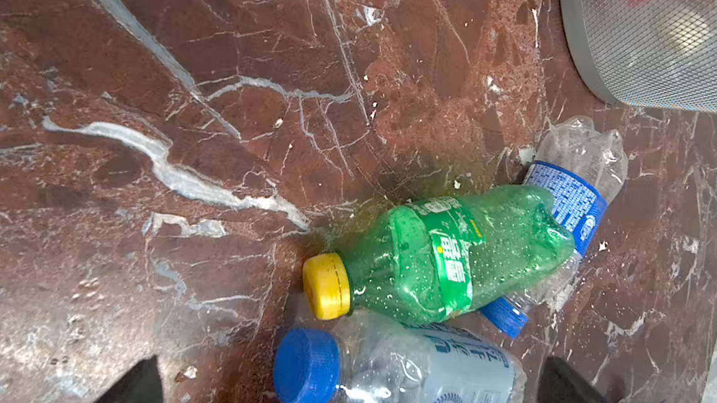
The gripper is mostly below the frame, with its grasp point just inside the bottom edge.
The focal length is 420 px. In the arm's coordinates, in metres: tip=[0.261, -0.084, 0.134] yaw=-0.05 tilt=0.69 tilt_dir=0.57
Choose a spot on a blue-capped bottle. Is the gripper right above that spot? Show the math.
Blue-capped bottle: pixel (420, 386)
Going straight down, the gripper lands at: (194, 239)
Gap right in the image ≈ 0.093 m
Gap up in the image ≈ -0.072 m
Image right, in the arm's axes = (cos(yaw), sin(yaw)) = (cos(-0.05), sin(-0.05)) = (0.999, -0.050)
Image up, in the arm's axes = (-sin(yaw), cos(yaw)) = (0.050, 0.999)
Move = gap right × image right + gap up × image up = 0.093 × (0.999, -0.050) + (-0.072) × (0.050, 0.999) = (0.089, -0.077) m
Goal = tip + move = (0.261, -0.084) + (0.089, -0.077) = (0.350, -0.161) m
Distance to move = √(0.089² + (-0.077)²) = 0.118 m
Lined up (within 0.02 m)? 0.118 ≥ 0.02, so no
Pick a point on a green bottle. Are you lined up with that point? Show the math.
Green bottle: pixel (446, 253)
Going straight down, the gripper lands at: (194, 239)
Gap right in the image ≈ 0.111 m
Gap up in the image ≈ -0.012 m
Image right, in the arm's axes = (cos(yaw), sin(yaw)) = (cos(-0.05), sin(-0.05)) = (0.999, -0.050)
Image up, in the arm's axes = (-sin(yaw), cos(yaw)) = (0.050, 0.999)
Move = gap right × image right + gap up × image up = 0.111 × (0.999, -0.050) + (-0.012) × (0.050, 0.999) = (0.110, -0.018) m
Goal = tip + move = (0.261, -0.084) + (0.110, -0.018) = (0.371, -0.102) m
Distance to move = √(0.110² + (-0.018)²) = 0.111 m
Lined up (within 0.02 m)? 0.111 ≥ 0.02, so no
